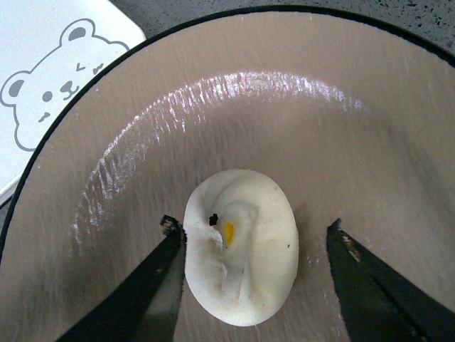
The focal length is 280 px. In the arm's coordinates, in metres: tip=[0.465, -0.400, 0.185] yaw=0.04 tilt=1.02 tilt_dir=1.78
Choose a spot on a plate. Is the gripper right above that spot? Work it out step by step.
Plate: pixel (325, 103)
Going straight down, the gripper lands at: (252, 235)
Offset right in the picture ≈ 0.035 m
Offset up in the picture ≈ 0.063 m
Picture right, in the arm's axes = (cos(yaw), sin(yaw)) = (cos(0.04), sin(0.04)) = (0.999, 0.040)
Picture up, in the arm's axes = (-sin(yaw), cos(yaw)) = (-0.040, 0.999)
Move = offset right × picture right + offset up × picture up = 0.035 × (0.999, 0.040) + 0.063 × (-0.040, 0.999) = (0.032, 0.064) m
Goal = tip + move = (0.465, -0.400) + (0.032, 0.064) = (0.497, -0.336) m
Length of the move = √(0.032² + 0.064²) = 0.072 m
Lined up (within 0.02 m)? 0.072 ≥ 0.02, so no
